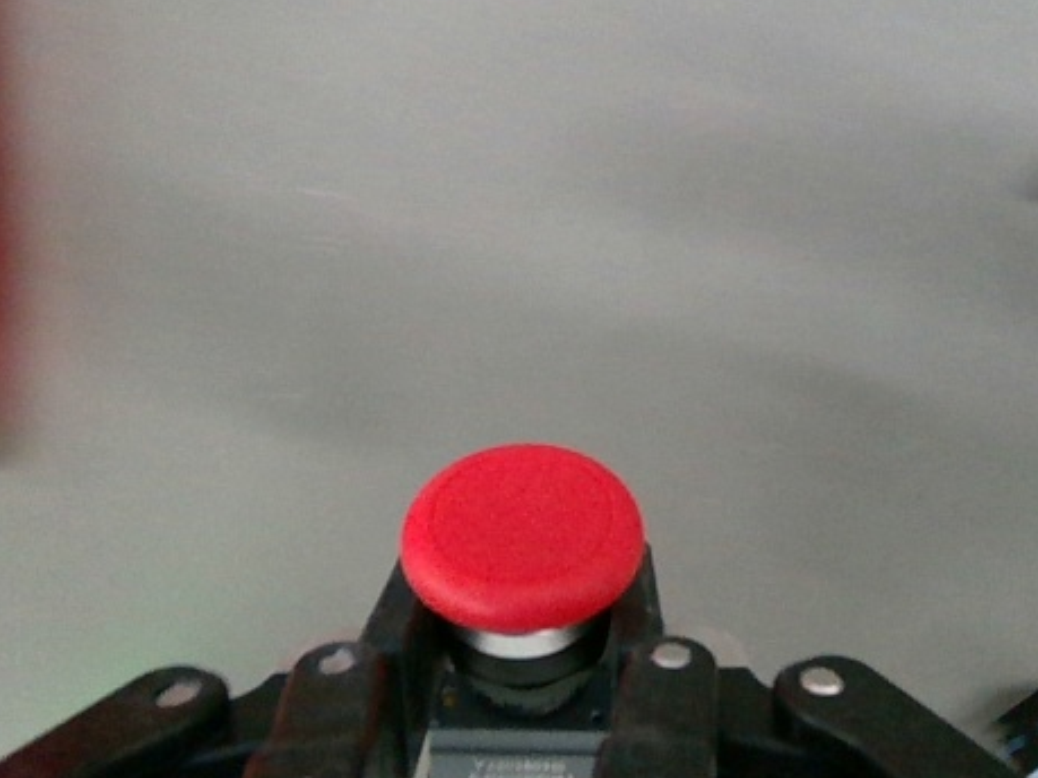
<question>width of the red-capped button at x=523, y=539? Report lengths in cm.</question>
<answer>approx. 3.8 centimeters</answer>
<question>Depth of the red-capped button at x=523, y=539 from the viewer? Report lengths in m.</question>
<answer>approx. 0.136 meters</answer>
